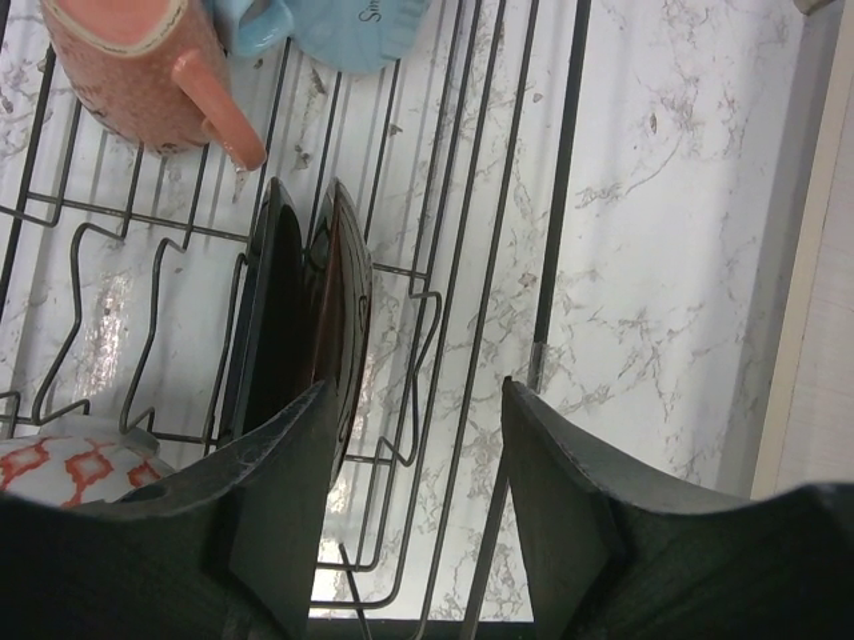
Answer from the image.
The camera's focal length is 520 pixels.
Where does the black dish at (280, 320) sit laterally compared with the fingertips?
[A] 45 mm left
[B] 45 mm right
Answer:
[A] 45 mm left
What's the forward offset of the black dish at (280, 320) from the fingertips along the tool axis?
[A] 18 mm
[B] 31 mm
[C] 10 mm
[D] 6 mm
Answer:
[B] 31 mm
